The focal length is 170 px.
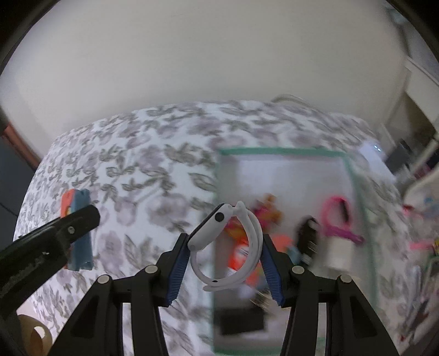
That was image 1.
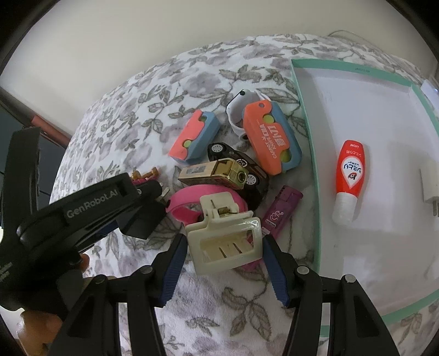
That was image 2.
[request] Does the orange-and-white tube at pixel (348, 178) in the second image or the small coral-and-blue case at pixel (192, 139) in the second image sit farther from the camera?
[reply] The small coral-and-blue case, it's more distant.
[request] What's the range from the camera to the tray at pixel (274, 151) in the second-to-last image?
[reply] Around 26.5 centimetres.
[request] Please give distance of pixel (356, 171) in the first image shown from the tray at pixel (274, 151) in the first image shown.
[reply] approx 18.3 centimetres
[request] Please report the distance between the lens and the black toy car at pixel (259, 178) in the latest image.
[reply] 13.3 centimetres.
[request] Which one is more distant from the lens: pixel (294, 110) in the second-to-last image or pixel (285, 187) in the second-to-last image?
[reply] pixel (294, 110) in the second-to-last image
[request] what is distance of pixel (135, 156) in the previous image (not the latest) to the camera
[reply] 32.3 centimetres.
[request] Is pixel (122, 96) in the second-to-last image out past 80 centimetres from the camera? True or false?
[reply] False
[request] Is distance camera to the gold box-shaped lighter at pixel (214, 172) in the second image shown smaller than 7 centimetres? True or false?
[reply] False
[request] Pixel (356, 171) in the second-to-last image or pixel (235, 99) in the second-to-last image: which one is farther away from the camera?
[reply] The more distant is pixel (235, 99) in the second-to-last image.
